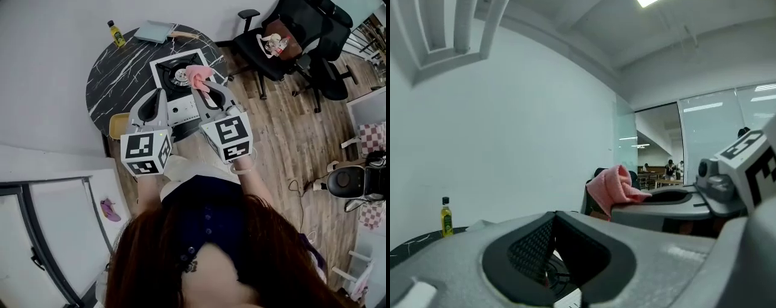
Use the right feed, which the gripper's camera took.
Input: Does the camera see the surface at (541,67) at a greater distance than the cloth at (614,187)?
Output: yes
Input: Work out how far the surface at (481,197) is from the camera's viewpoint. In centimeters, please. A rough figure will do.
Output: 73 cm
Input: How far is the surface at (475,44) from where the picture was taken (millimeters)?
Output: 640 mm
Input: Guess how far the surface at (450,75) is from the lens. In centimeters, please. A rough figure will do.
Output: 53 cm
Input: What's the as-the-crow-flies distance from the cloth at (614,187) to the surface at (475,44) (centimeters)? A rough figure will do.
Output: 150 cm
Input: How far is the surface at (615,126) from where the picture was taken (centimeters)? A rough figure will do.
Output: 215 cm
